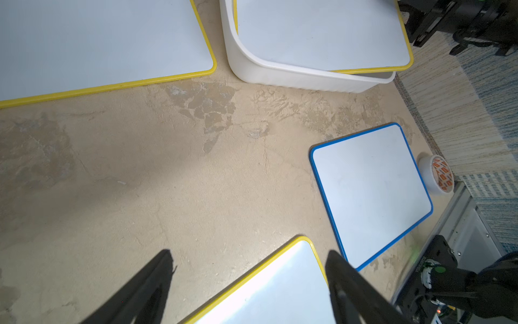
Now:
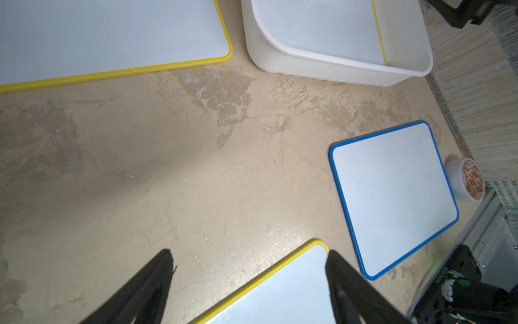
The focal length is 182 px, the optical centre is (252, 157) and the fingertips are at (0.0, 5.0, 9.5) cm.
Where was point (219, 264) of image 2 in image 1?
[209, 263]
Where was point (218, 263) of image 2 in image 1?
[208, 262]
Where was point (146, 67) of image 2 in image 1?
[136, 81]
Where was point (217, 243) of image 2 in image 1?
[207, 243]
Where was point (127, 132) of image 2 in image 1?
[118, 142]
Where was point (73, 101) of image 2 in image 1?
[66, 114]
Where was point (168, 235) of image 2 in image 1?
[159, 237]
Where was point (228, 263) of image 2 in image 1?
[218, 262]
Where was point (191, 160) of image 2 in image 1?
[180, 165]
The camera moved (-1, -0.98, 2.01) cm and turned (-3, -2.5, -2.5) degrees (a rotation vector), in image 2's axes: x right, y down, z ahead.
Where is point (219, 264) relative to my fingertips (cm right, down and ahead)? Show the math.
Same point in image 1: (209, 263)
Lens distortion: small
With the camera's turn undone = (209, 263) rotated by (3, 2.5, 2.5) degrees = (214, 248)
Shift in y = 248 - 264 = -16 px
Pixels from centre = 248 - 157 = 91 px
Depth = (focal length × move down - pixels from centre × move ahead) / shift = (182 × (-0.98) - 91 × 2.01) / (-16) = (-178.36 - 182.91) / (-16) = -361.27 / (-16) = 22.6 cm
Right of the camera ≈ -4.1 cm
Down from the camera ≈ 12.4 cm
Offset = (right, down, depth) - fingertips = (-4.1, 12.4, 22.6) - (0.0, 5.0, 9.5) = (-4.1, 7.4, 13.1) cm
Would closing now pinch that exact spot? no
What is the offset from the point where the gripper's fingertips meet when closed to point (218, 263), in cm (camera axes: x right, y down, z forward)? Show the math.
Same point in image 1: (208, 262)
Lens distortion: small
With the camera's turn undone = (208, 262) rotated by (3, 2.5, 2.5) degrees = (213, 247)
Shift in y = 247 - 263 = -16 px
Pixels from centre = 247 - 157 = 90 px
Depth = (focal length × move down - pixels from centre × move ahead) / shift = (182 × (-0.98) - 90 × 2.01) / (-16) = (-178.36 - 180.9) / (-16) = -359.26 / (-16) = 22.5 cm
Right of the camera ≈ -4.2 cm
Down from the camera ≈ 12.3 cm
Offset = (right, down, depth) - fingertips = (-4.2, 12.3, 22.5) - (0.0, 5.0, 9.5) = (-4.2, 7.3, 13.0) cm
Would closing now pinch that exact spot? no
